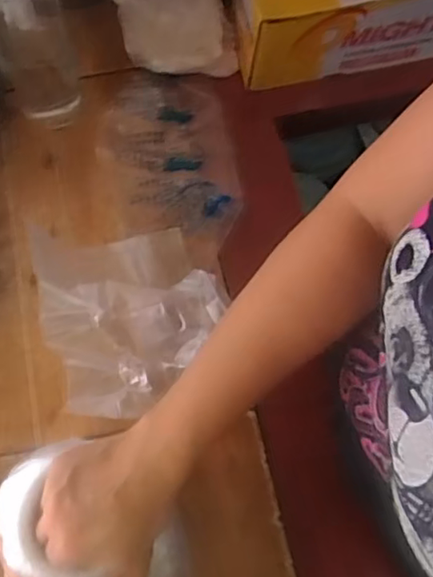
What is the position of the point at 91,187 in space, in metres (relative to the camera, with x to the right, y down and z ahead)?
(-0.135, -0.108, 0.615)

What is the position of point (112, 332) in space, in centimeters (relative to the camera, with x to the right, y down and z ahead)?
(-9.5, 3.9, 52.5)

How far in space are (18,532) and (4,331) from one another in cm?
20.4

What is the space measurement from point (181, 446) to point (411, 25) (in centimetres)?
49.7

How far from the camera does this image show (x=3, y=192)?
60.5 centimetres

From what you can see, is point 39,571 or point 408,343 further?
point 39,571

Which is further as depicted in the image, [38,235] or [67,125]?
[67,125]

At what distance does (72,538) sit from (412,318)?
9.84 inches

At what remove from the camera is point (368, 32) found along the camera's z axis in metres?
0.63

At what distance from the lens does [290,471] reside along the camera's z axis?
0.54 metres

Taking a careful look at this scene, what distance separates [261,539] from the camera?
50.8 cm

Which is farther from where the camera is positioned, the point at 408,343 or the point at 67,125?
the point at 67,125

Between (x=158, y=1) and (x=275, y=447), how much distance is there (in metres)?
0.45

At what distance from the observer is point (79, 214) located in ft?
1.98

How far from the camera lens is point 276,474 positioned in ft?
1.75

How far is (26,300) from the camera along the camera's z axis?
0.56m

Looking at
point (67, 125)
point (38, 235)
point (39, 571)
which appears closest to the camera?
point (39, 571)

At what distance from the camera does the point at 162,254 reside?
58.1 centimetres

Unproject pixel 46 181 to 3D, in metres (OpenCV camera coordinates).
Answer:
(-0.183, -0.115, 0.613)

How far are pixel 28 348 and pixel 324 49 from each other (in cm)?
42.8

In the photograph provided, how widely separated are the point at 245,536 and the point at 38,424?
0.20 meters

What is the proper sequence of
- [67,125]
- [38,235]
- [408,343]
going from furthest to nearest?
[67,125] > [38,235] > [408,343]

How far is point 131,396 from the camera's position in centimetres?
52.2
